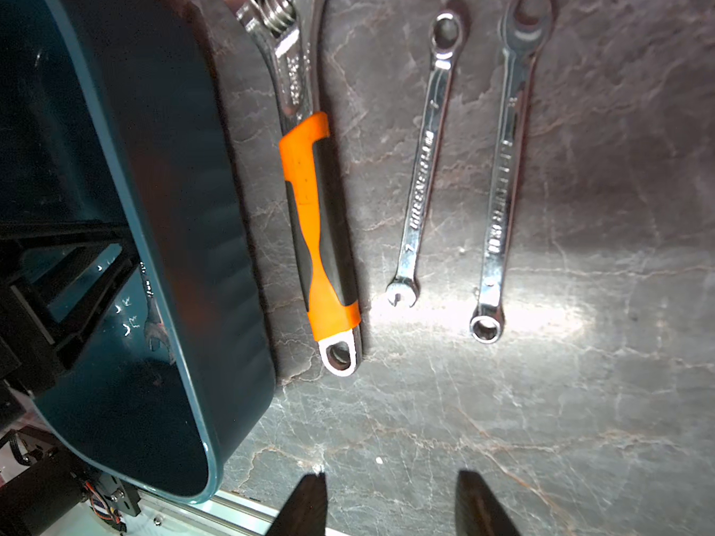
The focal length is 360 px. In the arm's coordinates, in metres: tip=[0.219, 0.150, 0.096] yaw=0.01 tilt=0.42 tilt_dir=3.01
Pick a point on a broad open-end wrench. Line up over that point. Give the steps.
Broad open-end wrench: at (522, 38)
Spot straight below the gripper: (464, 334)
Gap right in the image ≈ 0.011 m
Gap up in the image ≈ 0.110 m
Image right, in the arm's axes = (cos(yaw), sin(yaw)) = (cos(0.01), sin(0.01)) = (1.000, 0.010)
Image up, in the arm's axes = (-sin(yaw), cos(yaw)) = (-0.010, 1.000)
Move = gap right × image right + gap up × image up = 0.011 × (1.000, 0.010) + 0.110 × (-0.010, 1.000) = (0.010, 0.110) m
New position = tip + move = (0.219, 0.150) + (0.010, 0.110) = (0.229, 0.260) m
Distance to move = √(0.010² + 0.110²) = 0.110 m
Already lined up (within 0.02 m)? 0.110 ≥ 0.02, so no
